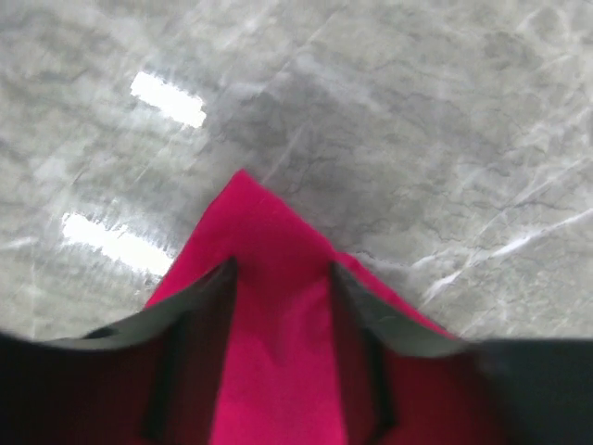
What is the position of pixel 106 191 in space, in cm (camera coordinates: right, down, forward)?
(-7.3, -1.3, 13.8)

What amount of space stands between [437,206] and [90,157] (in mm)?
143

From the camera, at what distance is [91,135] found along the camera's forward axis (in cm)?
13.3

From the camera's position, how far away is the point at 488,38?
144 mm

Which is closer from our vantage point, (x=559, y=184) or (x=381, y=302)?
(x=381, y=302)

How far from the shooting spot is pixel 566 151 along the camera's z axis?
6.37 inches

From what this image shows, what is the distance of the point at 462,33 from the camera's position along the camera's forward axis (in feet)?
0.47

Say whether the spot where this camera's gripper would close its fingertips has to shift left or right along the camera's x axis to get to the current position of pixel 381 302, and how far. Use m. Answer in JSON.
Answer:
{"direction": "right", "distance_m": 0.029}

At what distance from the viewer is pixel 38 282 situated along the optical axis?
0.14m

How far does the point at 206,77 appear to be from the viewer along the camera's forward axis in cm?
13.3

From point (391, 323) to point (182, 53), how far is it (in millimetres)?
115

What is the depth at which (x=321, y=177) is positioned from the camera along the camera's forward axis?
14.9 cm

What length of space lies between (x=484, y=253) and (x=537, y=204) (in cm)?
3.3

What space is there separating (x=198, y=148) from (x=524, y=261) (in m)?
0.16

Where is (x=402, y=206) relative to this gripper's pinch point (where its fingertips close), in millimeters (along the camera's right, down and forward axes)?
(52, -26, 8)

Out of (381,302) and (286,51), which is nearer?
(381,302)

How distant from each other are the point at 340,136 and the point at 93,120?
9.3 centimetres

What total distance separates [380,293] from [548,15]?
5.27 inches

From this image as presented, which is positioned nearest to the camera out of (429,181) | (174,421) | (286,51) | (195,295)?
(174,421)

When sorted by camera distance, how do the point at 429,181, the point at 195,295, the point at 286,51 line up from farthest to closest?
the point at 429,181 > the point at 286,51 > the point at 195,295

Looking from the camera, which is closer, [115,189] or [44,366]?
[44,366]

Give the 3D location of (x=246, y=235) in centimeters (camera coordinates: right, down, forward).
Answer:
(-2.0, 0.4, 14.8)

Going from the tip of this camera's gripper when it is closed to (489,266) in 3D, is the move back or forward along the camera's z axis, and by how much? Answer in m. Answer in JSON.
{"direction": "forward", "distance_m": 0.022}

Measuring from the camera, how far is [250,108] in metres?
0.14

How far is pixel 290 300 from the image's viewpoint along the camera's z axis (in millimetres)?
157

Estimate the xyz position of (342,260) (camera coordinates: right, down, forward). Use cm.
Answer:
(2.1, 1.6, 15.9)

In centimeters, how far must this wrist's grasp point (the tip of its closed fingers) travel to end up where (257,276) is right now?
1.2
